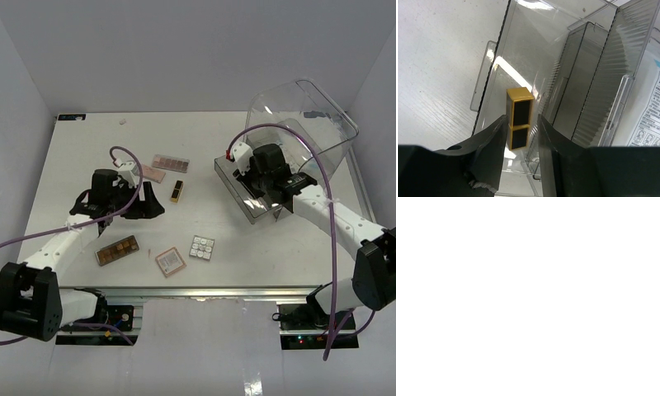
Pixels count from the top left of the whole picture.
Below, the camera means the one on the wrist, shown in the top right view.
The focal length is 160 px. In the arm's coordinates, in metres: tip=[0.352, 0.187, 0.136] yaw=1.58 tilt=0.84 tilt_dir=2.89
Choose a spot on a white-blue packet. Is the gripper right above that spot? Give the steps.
White-blue packet: at (647, 119)
Going straight down, the gripper lands at: (516, 114)
Gap right in the picture ≈ 0.110 m
Gap up in the picture ≈ 0.001 m
Picture right, in the arm's axes = (cos(yaw), sin(yaw)) = (cos(1.58), sin(1.58)) = (-0.009, 1.000)
Picture up, in the arm's axes = (-sin(yaw), cos(yaw)) = (-1.000, -0.009)
Move = gap right × picture right + gap up × picture up = 0.110 × (-0.009, 1.000) + 0.001 × (-1.000, -0.009) = (-0.002, 0.110) m
Target = tip + move = (0.352, 0.187) + (-0.002, 0.110) = (0.350, 0.297) m
Distance to move = √((-0.002)² + 0.110²) = 0.110 m
Lined up (within 0.02 m)? 0.110 ≥ 0.02, so no
